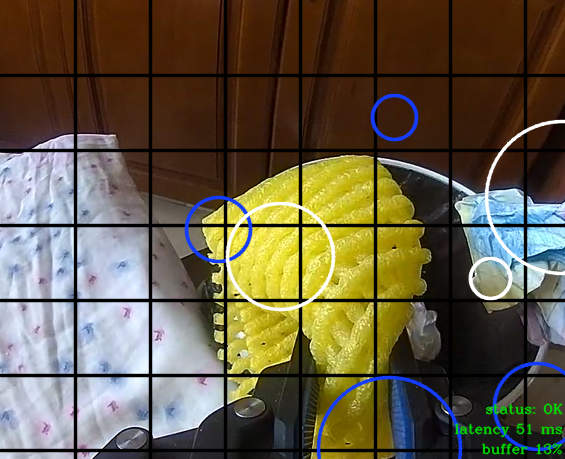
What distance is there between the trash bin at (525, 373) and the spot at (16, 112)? 109.2 centimeters
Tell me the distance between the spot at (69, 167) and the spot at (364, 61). 43.2 centimeters
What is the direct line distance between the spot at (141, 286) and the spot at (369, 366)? 17.2 centimeters
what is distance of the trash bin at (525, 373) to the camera 17.9 centimeters
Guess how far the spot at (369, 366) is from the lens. 9.5 centimeters
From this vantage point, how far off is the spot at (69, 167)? 30.2 centimeters
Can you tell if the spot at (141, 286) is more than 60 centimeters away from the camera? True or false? false
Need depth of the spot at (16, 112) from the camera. 81.2 centimeters
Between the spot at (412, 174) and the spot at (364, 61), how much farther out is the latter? 25.8 centimeters
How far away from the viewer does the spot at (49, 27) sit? 62.0 centimeters
